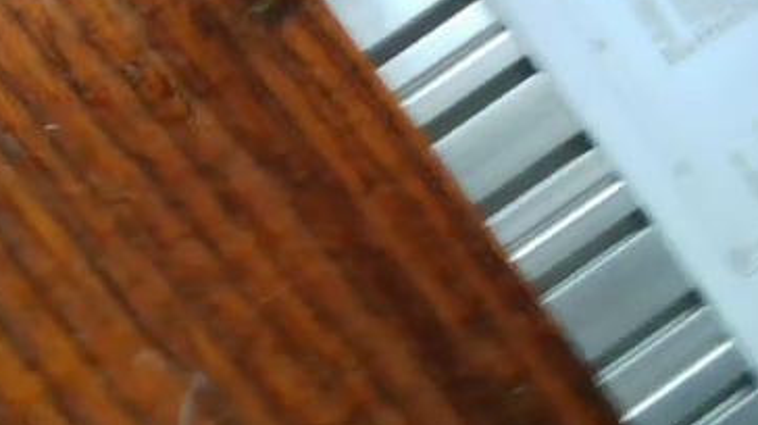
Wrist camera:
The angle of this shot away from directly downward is 8°.
